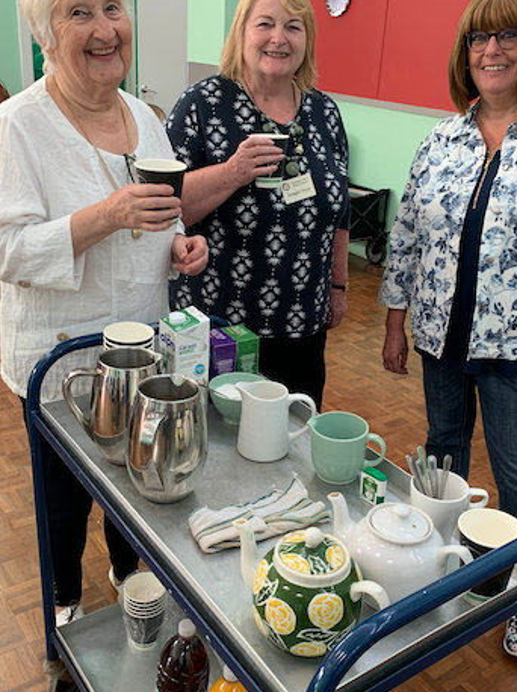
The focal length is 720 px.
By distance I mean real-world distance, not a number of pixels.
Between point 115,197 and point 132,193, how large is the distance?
0.14 feet

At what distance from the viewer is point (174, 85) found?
6.49 m

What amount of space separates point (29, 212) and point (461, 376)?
1141mm

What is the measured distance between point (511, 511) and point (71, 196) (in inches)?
50.5

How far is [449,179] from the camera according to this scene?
172 cm

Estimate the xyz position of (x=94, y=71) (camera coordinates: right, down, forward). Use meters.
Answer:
(-0.31, -0.52, 1.40)

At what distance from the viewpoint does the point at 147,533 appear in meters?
1.11

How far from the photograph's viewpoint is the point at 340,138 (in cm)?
195

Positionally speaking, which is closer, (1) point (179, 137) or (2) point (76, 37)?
(2) point (76, 37)

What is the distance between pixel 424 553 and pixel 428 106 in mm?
4466

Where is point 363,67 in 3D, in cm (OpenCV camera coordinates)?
(79, -208, 537)

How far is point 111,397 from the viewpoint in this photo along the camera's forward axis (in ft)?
4.07

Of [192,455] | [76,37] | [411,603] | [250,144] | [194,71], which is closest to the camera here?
[411,603]

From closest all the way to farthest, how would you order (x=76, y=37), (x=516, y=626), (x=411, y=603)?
1. (x=411, y=603)
2. (x=76, y=37)
3. (x=516, y=626)

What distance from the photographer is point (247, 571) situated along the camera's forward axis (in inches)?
38.6

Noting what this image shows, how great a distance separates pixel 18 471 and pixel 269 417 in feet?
5.47

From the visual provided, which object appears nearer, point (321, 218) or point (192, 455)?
point (192, 455)

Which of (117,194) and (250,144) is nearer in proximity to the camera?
(117,194)

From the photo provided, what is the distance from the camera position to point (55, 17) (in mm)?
1351

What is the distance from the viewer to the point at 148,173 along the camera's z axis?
126cm

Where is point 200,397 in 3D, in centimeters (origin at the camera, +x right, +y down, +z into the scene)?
(-9, 8, 116)

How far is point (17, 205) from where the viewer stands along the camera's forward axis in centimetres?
133

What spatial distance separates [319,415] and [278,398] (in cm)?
8
